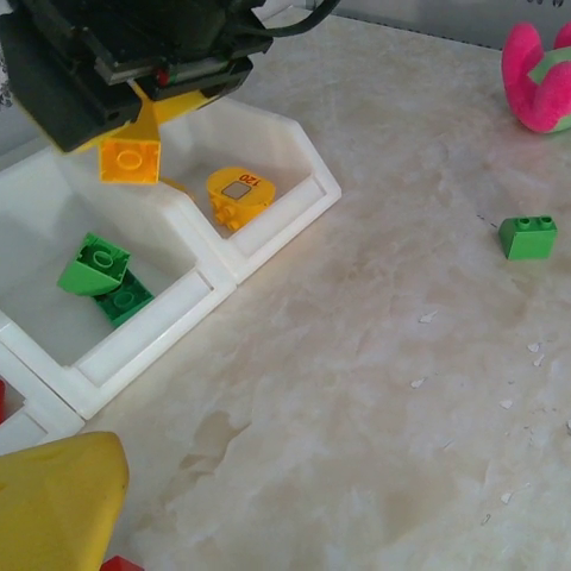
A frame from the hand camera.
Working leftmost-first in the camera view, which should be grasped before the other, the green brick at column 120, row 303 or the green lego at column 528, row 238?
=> the green brick
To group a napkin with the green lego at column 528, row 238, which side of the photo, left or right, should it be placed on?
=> right
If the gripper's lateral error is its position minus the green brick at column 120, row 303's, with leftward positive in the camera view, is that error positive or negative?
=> negative
